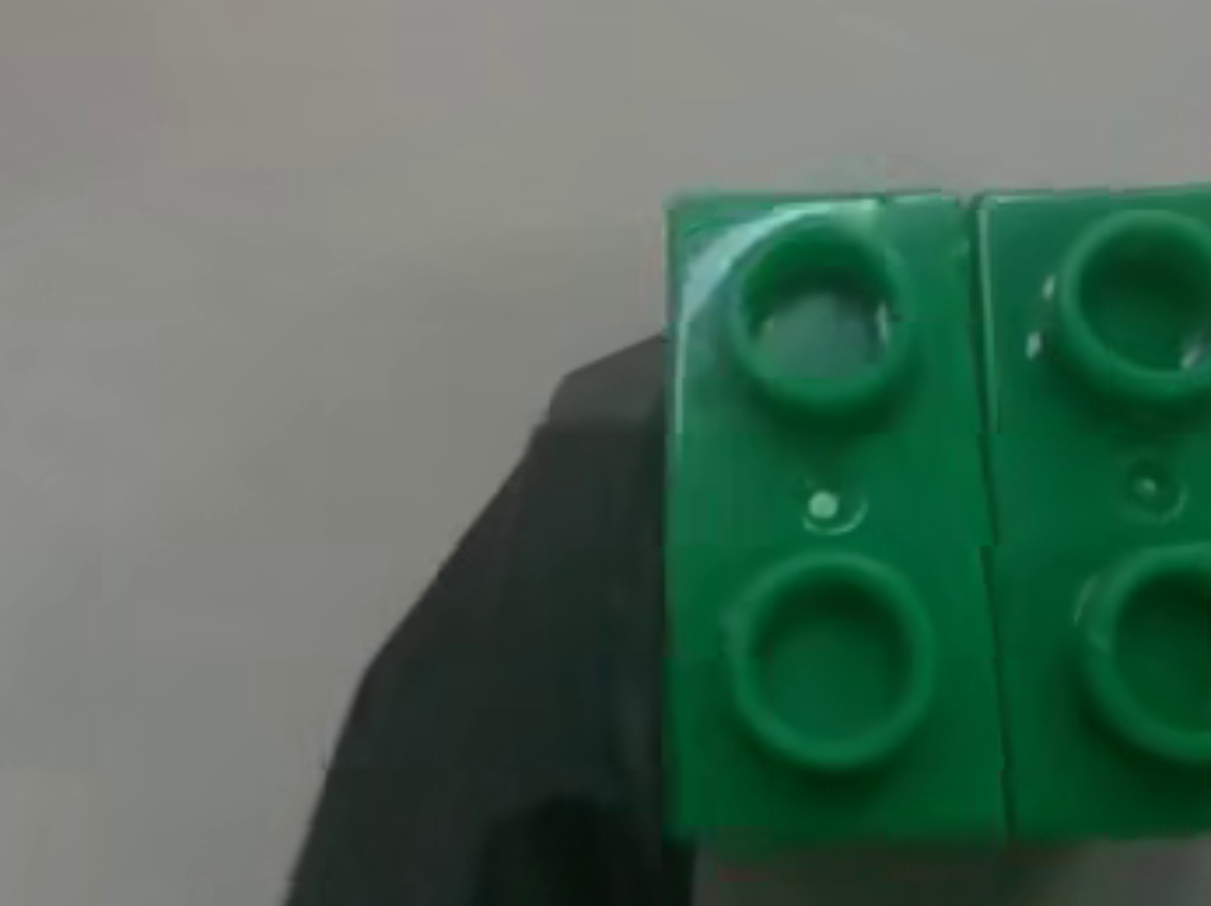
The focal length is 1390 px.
Looking at this picture, how long is the green cube at 831,683? (in centimetres) No need to be exact. Digits only. Answer: 3
Does a 4 centimetres opening suffice to grasp the green cube at 831,683 across its width? Answer yes or no. Answer: yes
